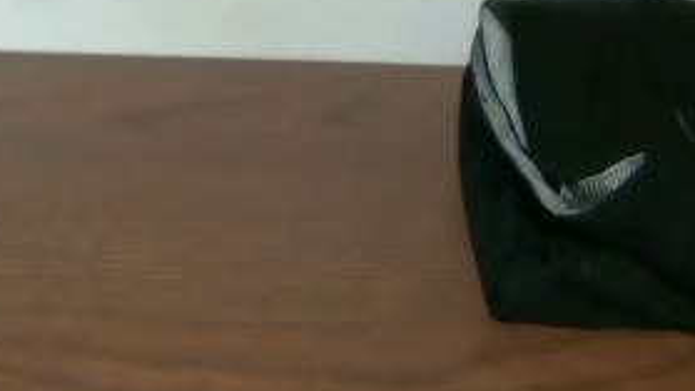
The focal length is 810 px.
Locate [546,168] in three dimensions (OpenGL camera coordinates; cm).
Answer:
(10.2, 1.4, -41.5)

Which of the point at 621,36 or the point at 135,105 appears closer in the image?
the point at 621,36

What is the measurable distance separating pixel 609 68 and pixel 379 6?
181 mm

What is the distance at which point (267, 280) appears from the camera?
1.283ft

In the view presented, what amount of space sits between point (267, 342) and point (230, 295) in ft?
0.123

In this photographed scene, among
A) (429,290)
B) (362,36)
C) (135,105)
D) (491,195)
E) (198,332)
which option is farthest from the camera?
(362,36)

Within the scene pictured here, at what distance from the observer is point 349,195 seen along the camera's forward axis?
0.456 meters

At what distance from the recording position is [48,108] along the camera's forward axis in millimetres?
532

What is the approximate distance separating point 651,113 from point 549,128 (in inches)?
2.79

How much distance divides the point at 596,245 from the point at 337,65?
296mm

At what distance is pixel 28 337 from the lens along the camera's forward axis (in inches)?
13.86

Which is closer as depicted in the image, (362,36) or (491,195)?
(491,195)

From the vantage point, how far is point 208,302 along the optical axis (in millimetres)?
375

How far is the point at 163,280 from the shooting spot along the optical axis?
0.388 m

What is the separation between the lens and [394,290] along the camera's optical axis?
0.389m

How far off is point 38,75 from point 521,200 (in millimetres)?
362

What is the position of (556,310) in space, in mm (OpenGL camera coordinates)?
(94, -51, -366)

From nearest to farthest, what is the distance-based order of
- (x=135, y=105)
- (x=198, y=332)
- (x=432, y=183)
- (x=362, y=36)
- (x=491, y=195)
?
(x=198, y=332) → (x=491, y=195) → (x=432, y=183) → (x=135, y=105) → (x=362, y=36)

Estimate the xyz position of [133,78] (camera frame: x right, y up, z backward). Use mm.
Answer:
(-154, 84, -577)

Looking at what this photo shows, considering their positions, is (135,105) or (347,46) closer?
(135,105)

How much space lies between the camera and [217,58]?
0.612 metres

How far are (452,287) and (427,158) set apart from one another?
0.123 m

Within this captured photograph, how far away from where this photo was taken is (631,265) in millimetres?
360
